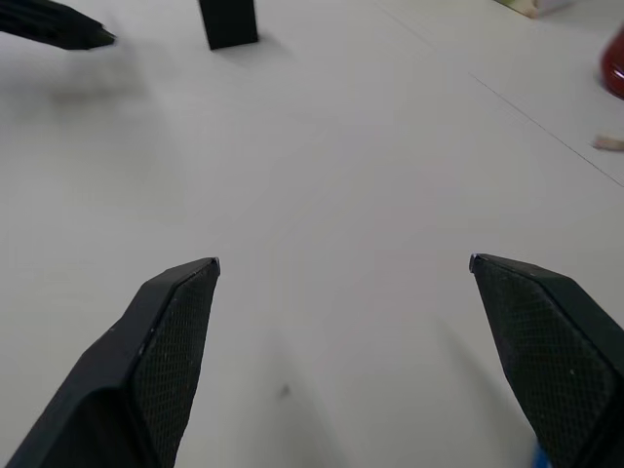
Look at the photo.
camera to the point at x=273, y=387 distance pls -> I'd estimate 14.8 cm.
Find the distance between the point at x=575, y=173 and the camera. -> The depth is 24.1 cm.
How far is the point at x=143, y=323 from where the picture was taken? -> Somewhere near 6.6 cm.
